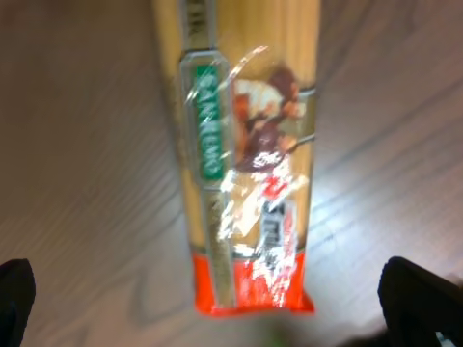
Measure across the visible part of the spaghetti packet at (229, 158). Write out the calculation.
Physical size ≈ 8.0 cm
Edge pixels: (179, 158), (312, 158)
Size in pixels = 312 - 179 = 133 px
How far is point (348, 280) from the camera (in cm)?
26.1
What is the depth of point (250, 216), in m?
0.197
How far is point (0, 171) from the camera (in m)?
0.220
